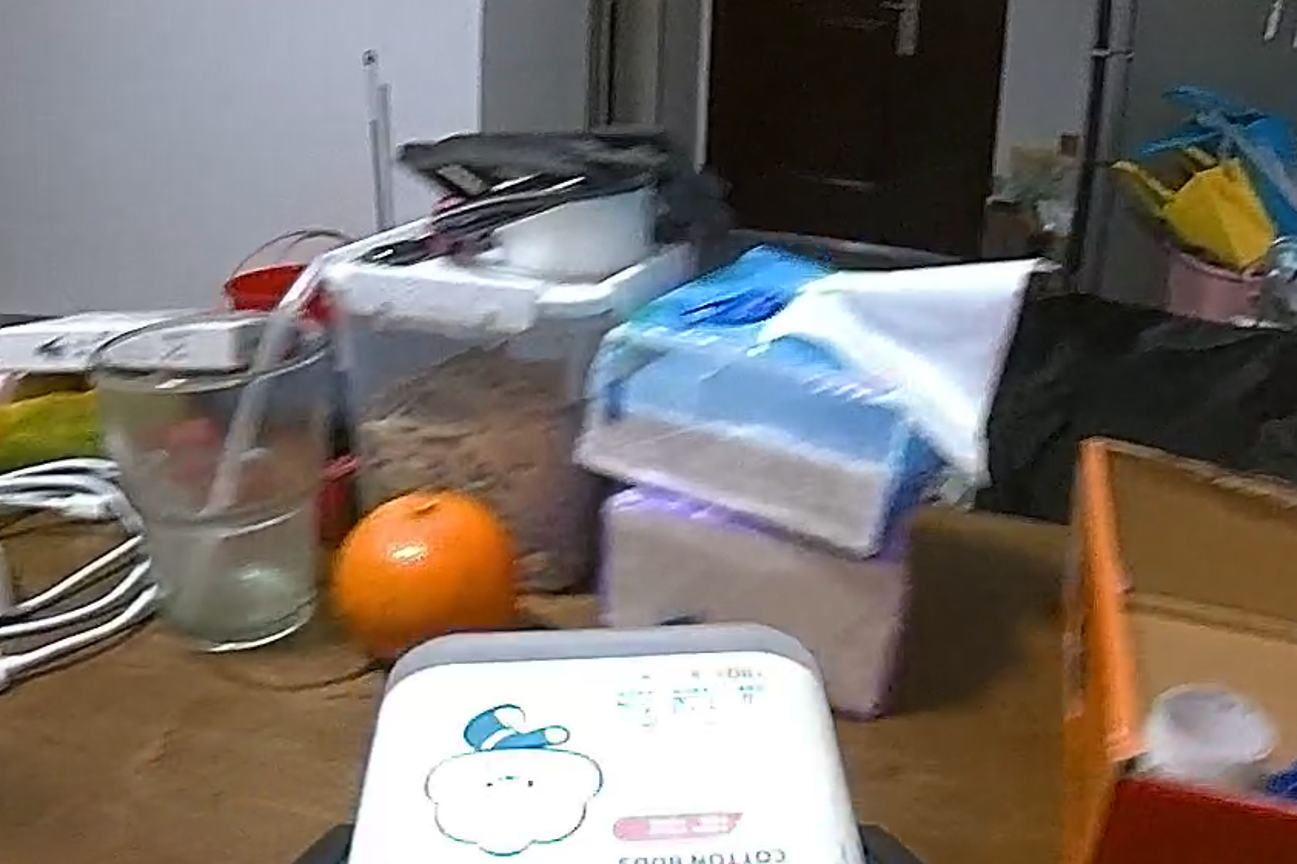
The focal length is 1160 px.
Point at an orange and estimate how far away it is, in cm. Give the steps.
Location: (425, 572)
Opposite edges: (331, 594), (514, 546)
Apparent size = sqrt((514 - 331)**2 + (594 - 546)**2) = 189 px
Actual size ~ 6.5 cm
Distance = focal length * actual size / apparent size = 1160 * 6.5 / 189 = 39.9 cm
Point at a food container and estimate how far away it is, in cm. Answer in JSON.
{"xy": [467, 362], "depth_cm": 41.2}
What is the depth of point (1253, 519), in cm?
41.8
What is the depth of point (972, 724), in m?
0.379
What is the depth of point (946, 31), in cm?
402.3
